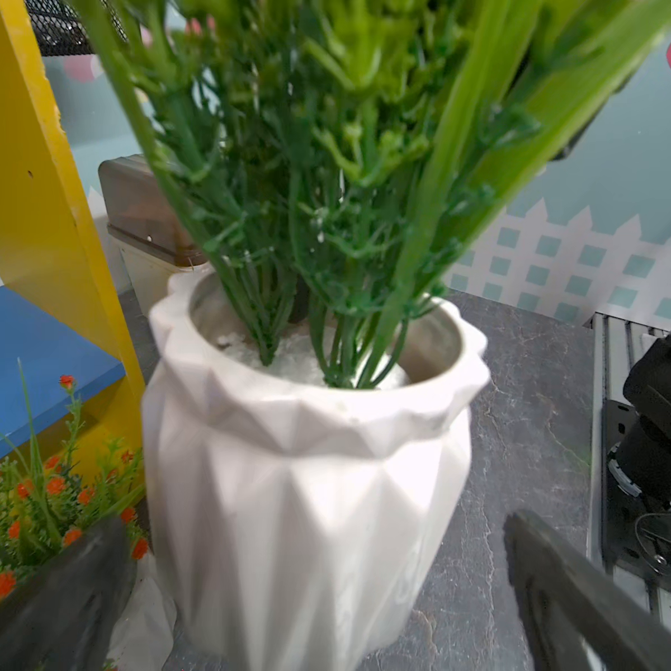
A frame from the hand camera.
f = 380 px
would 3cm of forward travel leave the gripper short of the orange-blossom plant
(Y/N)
Y
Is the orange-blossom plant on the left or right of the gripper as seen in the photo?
Left
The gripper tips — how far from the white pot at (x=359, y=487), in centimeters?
3.6cm
